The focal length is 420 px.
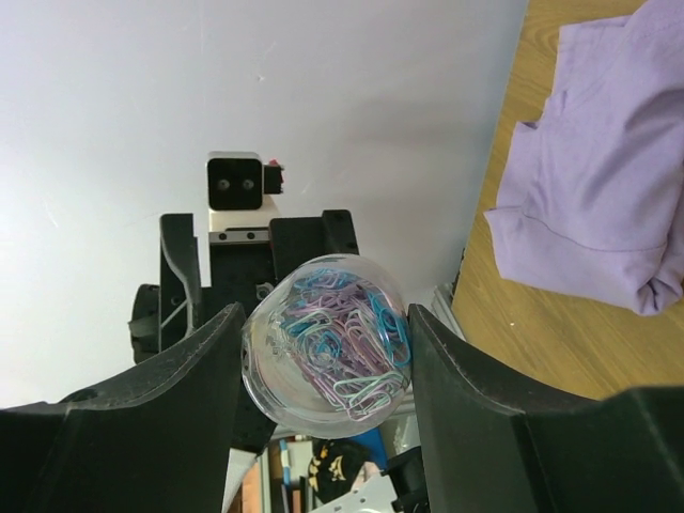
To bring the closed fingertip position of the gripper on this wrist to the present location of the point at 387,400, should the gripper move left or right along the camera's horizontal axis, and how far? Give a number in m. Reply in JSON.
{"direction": "right", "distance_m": 0.019}

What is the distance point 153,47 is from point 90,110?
0.309ft

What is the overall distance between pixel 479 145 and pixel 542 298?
0.22 metres

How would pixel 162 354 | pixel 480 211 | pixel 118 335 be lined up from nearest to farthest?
pixel 162 354
pixel 480 211
pixel 118 335

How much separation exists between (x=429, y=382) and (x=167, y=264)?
8.44 inches

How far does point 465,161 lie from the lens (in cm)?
54.0

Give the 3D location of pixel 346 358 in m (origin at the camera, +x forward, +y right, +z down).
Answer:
(0.132, 0.001, 0.031)

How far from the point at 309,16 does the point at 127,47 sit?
175 millimetres

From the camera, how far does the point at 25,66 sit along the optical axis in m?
0.39

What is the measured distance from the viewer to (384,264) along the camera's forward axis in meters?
0.63

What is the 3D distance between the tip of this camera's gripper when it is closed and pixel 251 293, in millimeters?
151

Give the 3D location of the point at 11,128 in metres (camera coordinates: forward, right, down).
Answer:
(0.417, -0.336, -0.131)

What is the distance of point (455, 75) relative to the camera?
1.524 feet

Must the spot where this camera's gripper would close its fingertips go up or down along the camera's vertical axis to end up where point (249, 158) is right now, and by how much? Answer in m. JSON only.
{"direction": "up", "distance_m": 0.094}

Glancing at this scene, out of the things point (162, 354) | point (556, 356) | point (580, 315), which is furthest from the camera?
point (556, 356)

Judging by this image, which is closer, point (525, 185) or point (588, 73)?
point (588, 73)

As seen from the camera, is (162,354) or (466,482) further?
(162,354)

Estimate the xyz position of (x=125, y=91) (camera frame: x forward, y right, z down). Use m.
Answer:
(0.416, -0.219, -0.167)

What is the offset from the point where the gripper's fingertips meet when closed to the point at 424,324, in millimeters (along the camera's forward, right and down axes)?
(-30, 29, -1)

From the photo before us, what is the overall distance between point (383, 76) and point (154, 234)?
0.34 m

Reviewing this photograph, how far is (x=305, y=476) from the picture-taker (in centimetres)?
206.7

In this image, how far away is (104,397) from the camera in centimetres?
7.1

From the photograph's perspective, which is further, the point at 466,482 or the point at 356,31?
the point at 356,31

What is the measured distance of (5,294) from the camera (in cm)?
54.0

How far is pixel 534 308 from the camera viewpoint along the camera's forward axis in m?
0.43

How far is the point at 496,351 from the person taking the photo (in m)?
0.51
